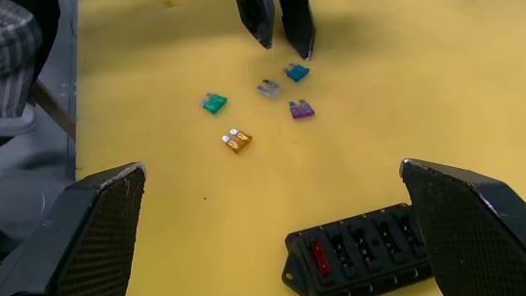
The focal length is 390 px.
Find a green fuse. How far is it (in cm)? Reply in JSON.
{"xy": [213, 103], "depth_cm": 32.1}
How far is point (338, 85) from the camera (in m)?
0.34
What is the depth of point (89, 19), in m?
0.38
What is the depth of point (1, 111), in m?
0.76
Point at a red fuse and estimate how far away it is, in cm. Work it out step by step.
Location: (319, 255)
Edge pixels: (313, 242), (326, 275)
Size in pixels = sqrt((326 - 313)^2 + (275 - 242)^2) = 35 px
Actual size: about 1.9 cm
Depth = focal length * actual size / size in pixels = 390 * 1.9 / 35 = 21.2 cm
